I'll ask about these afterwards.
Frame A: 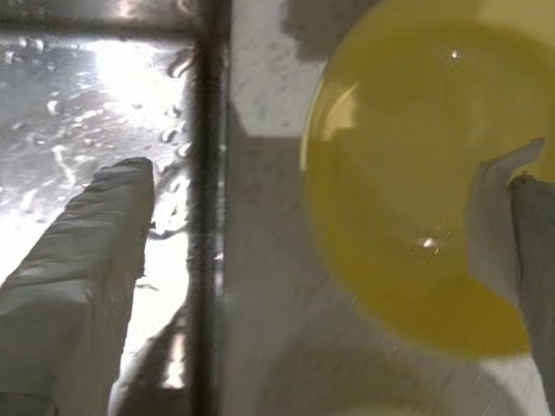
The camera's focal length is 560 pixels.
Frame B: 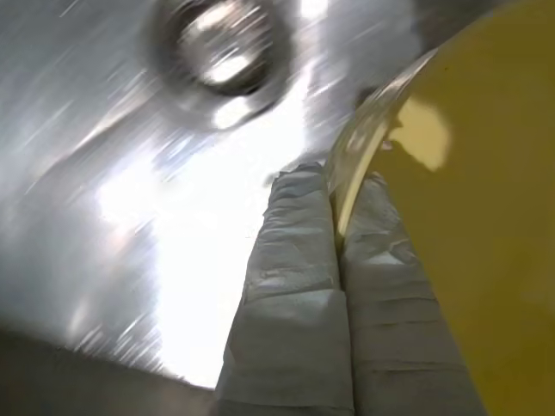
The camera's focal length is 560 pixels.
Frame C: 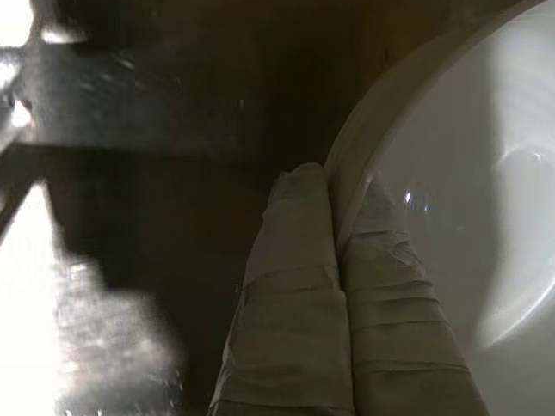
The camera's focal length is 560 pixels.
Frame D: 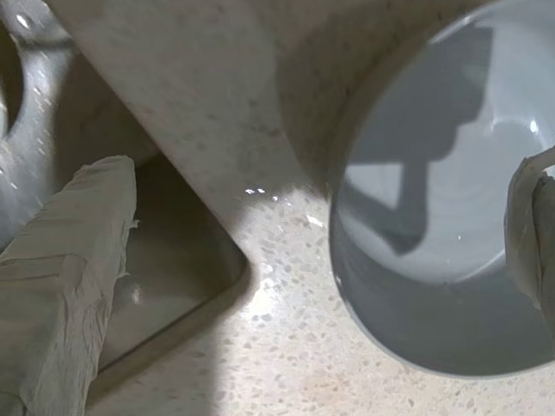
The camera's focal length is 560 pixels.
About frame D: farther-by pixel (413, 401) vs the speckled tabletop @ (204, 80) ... 6 cm.
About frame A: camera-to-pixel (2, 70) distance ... 41 cm.
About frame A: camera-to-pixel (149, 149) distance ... 42 cm.
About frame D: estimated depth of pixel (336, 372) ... 24 cm.
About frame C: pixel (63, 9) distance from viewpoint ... 16 cm.
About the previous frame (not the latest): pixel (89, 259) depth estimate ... 19 cm.
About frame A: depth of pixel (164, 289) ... 42 cm.
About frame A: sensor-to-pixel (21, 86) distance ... 41 cm.
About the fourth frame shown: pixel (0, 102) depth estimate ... 37 cm.
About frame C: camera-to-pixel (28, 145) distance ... 17 cm.
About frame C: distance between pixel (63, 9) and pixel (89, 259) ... 8 cm.
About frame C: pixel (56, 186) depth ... 18 cm.
